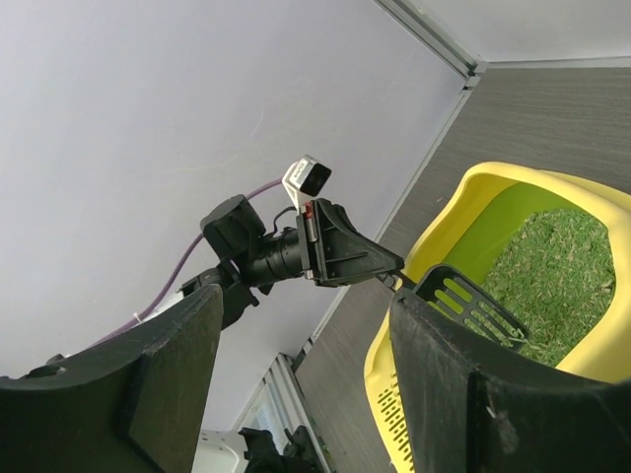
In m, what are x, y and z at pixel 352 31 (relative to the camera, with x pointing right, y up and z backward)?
(0.067, 0.371, -0.772)

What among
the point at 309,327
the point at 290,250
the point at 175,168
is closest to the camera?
the point at 290,250

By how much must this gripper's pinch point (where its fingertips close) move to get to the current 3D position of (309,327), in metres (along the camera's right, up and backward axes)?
(-0.011, -0.188, -0.823)

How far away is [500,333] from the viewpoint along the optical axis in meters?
0.413

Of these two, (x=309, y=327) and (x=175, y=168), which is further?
(x=309, y=327)

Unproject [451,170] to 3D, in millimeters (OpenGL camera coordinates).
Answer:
(235, 114, -743)

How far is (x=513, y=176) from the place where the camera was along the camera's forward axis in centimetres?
42.6

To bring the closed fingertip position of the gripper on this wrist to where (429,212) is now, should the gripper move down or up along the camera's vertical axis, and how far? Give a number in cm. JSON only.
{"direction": "up", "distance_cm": 6.2}

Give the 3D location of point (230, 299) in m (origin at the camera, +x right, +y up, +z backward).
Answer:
(-0.105, -0.077, -0.524)

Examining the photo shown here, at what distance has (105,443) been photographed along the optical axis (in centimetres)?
6.7

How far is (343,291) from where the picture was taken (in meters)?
0.884

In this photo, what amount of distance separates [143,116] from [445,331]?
0.727 m

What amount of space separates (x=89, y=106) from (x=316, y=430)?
2.186 feet

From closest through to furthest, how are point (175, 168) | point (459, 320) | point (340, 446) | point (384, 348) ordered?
point (459, 320) → point (384, 348) → point (340, 446) → point (175, 168)

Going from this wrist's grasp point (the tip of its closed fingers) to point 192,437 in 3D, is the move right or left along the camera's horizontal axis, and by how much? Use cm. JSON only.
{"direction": "left", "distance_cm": 2.9}

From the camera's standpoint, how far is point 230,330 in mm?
913

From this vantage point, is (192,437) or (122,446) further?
(192,437)

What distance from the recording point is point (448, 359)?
0.279 ft

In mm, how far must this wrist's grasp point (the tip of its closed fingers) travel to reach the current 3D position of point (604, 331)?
264

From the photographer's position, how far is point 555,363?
0.443 metres

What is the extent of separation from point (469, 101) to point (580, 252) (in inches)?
16.39

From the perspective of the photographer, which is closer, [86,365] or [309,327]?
[86,365]

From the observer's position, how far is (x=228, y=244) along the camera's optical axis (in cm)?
51.6

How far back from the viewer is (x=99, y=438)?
64mm

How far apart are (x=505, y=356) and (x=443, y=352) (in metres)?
0.012

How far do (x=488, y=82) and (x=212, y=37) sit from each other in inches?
19.13

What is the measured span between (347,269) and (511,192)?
0.218 m
